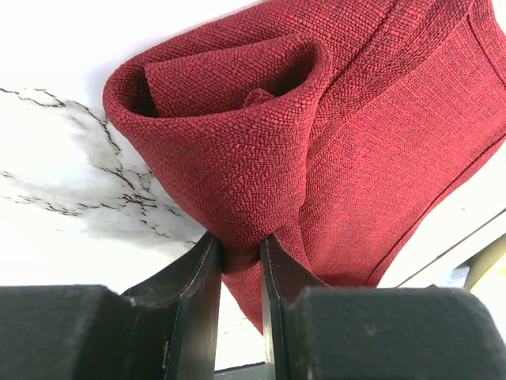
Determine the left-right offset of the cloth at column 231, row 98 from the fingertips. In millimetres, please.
1 mm to the left
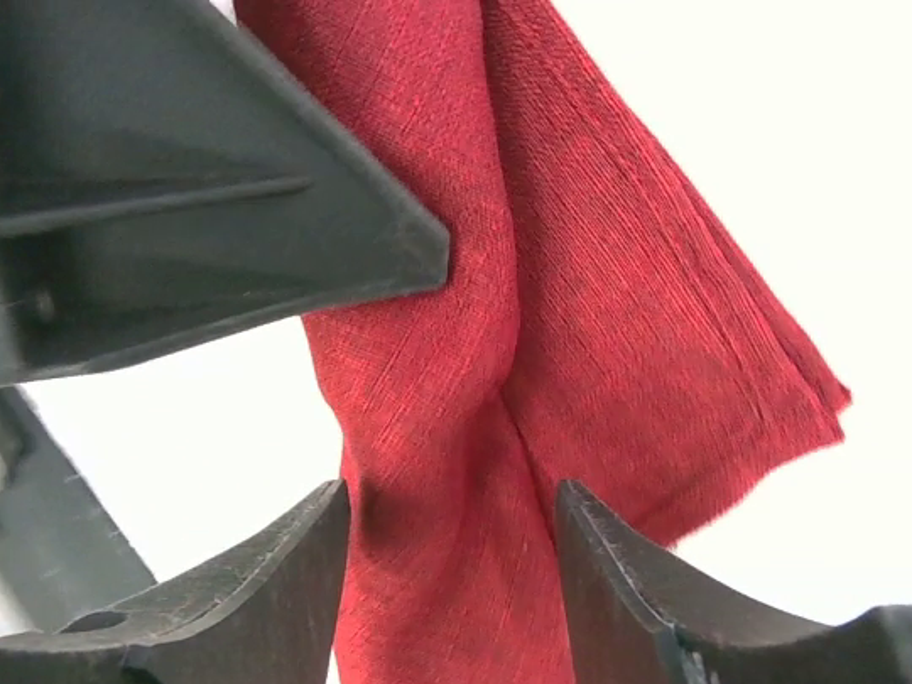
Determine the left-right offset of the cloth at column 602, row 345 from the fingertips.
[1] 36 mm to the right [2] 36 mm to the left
1
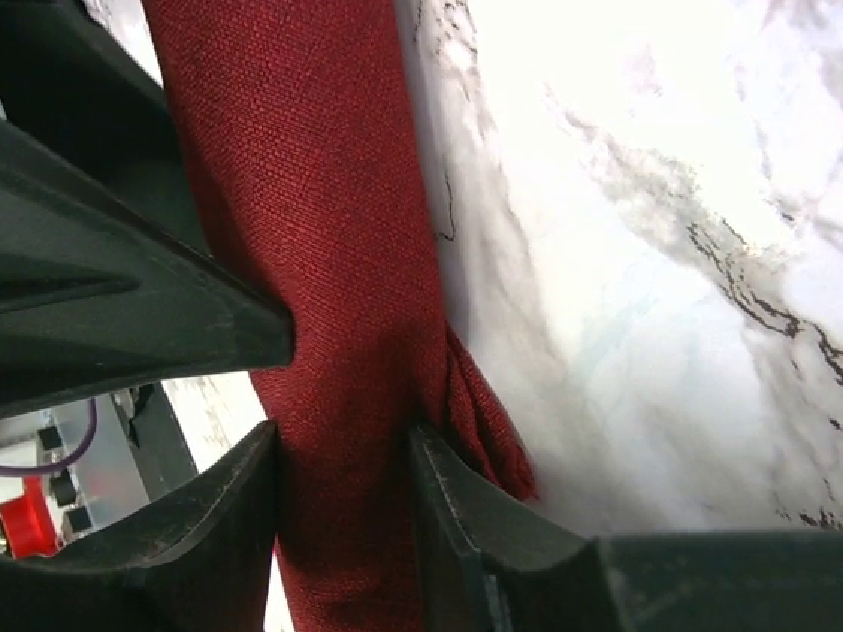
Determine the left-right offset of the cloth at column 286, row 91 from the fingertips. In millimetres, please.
9 mm to the left
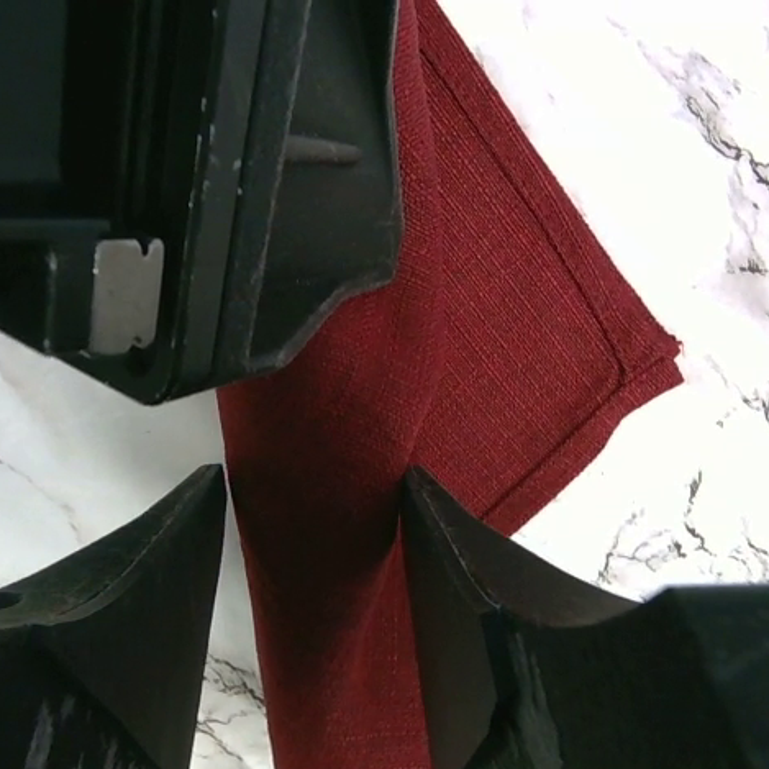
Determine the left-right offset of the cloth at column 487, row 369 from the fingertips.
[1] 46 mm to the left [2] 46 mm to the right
2
